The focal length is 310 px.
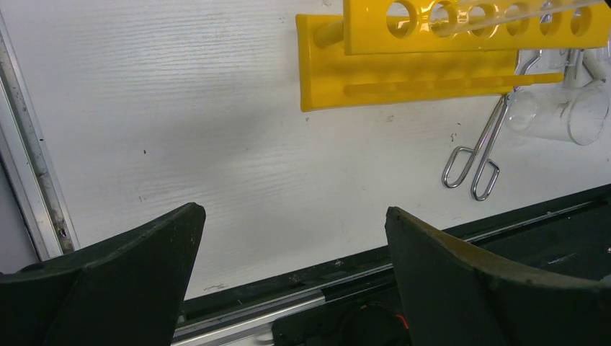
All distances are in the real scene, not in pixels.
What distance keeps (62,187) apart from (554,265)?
0.598 metres

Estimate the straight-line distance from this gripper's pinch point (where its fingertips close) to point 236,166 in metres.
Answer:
0.136

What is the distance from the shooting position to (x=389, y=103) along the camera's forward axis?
0.988 ft

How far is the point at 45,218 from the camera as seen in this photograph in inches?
9.67

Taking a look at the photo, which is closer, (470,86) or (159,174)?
(159,174)

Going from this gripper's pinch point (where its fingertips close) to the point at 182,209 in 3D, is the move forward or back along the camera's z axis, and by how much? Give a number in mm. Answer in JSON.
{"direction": "back", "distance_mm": 19}

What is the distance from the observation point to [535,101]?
36.2 cm

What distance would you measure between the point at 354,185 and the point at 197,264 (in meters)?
0.166

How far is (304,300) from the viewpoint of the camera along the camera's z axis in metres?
0.330

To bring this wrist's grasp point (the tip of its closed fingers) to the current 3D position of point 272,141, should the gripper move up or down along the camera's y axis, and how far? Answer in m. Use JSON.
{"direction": "up", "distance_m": 0.048}

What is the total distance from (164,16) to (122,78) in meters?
0.056

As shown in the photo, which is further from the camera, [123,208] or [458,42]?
[123,208]

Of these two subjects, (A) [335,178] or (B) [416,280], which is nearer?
(B) [416,280]

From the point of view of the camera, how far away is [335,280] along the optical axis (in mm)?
342

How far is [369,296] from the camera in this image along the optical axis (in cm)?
34.2

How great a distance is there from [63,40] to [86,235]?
0.146 meters

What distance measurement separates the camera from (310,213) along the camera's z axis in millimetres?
306

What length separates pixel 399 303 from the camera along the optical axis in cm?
36.0

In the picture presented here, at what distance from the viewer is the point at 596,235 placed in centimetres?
46.2

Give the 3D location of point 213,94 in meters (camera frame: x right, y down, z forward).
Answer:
(-0.073, -0.067, 0.252)

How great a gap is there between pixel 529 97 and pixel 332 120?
0.814 feet

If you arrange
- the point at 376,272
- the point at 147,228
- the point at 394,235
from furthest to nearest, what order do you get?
the point at 376,272, the point at 394,235, the point at 147,228

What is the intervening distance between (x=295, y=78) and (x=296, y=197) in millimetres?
109

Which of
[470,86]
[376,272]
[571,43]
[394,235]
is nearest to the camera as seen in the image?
[394,235]

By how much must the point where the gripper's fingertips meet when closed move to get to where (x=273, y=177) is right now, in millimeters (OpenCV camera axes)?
(-22, -16, 136)

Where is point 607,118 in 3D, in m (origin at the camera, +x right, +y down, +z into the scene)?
(0.406, -0.078, 0.412)

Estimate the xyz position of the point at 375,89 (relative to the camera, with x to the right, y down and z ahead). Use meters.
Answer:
(0.064, -0.079, 0.280)
